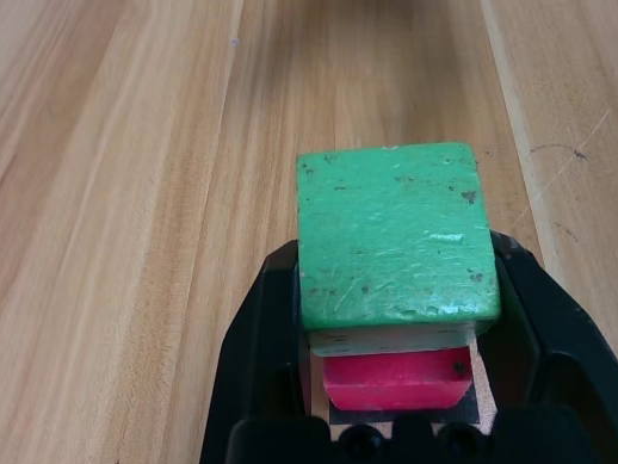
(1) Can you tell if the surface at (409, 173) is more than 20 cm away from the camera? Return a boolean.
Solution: false
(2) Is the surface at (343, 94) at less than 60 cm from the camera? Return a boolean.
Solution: true
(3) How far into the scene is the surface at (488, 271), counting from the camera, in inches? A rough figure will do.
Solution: 4 in
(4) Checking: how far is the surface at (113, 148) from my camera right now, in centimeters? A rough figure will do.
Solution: 24 cm
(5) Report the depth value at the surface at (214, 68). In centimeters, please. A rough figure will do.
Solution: 26 cm
